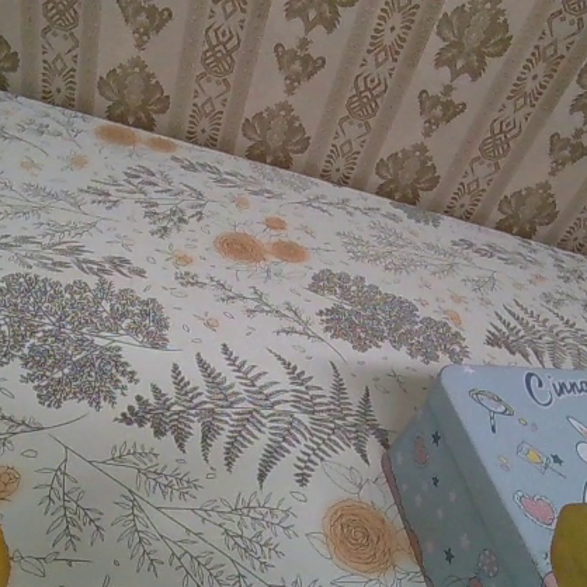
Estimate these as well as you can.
To grasp the pale blue cartoon tin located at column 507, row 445, the jaws have to slide right.
The approach depth from the fingertips to the pale blue cartoon tin is about 5in.
